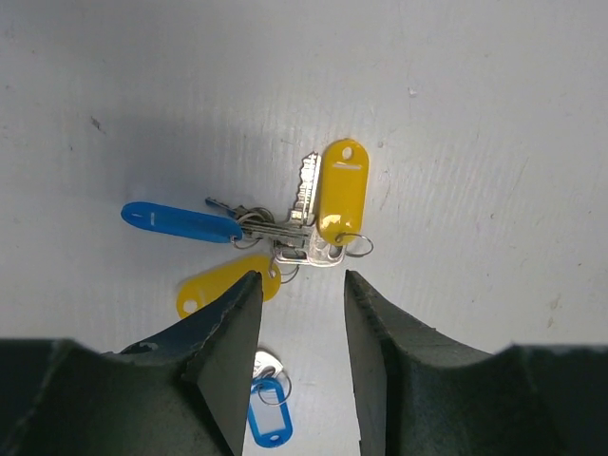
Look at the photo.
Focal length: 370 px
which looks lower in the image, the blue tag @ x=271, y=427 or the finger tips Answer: The blue tag @ x=271, y=427.
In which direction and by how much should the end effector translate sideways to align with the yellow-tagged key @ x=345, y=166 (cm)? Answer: Right 1.8 centimetres.
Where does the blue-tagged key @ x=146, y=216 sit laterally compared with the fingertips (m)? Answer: Left 0.063 metres.
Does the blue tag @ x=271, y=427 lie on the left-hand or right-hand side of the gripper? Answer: Left.
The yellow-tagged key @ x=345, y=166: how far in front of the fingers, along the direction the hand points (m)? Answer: 0.049 metres.
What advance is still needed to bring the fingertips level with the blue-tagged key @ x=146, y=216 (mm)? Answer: 16 millimetres.
